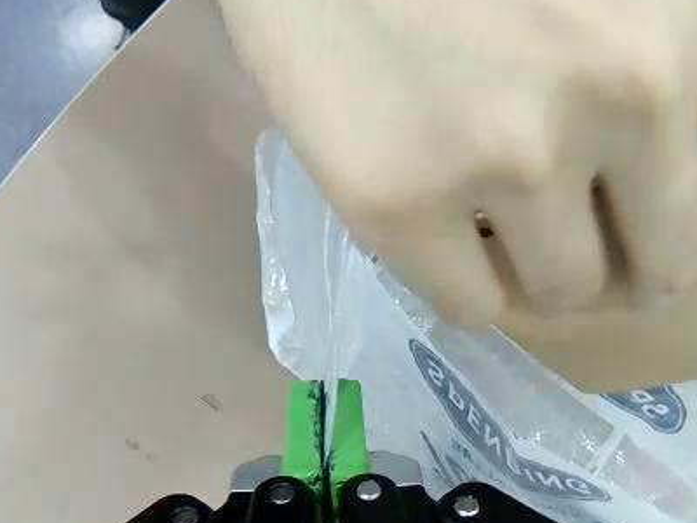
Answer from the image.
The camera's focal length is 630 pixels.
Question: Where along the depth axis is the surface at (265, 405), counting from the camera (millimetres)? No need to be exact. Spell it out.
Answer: three hundred ninety millimetres

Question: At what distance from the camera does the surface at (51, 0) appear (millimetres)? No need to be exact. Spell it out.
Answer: one thousand one hundred eighty-one millimetres

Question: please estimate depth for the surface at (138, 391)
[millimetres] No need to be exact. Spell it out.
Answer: three hundred seventy-seven millimetres

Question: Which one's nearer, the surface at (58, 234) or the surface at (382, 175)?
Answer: the surface at (382, 175)

